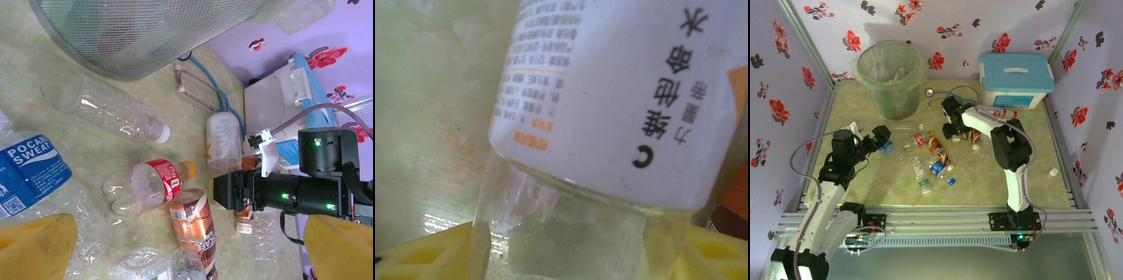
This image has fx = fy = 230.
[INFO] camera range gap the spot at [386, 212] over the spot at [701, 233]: 1.3 inches.
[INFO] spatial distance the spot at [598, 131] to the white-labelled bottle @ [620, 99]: 0.3 inches.
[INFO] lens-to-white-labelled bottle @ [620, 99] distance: 1.8 inches.
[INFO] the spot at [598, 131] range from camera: 1.9 inches.
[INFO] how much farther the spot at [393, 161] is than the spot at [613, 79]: 2.2 inches.
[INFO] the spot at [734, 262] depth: 2.3 inches.
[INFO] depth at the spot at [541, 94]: 2.1 inches.
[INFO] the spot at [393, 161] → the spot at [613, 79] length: 4.2 inches.
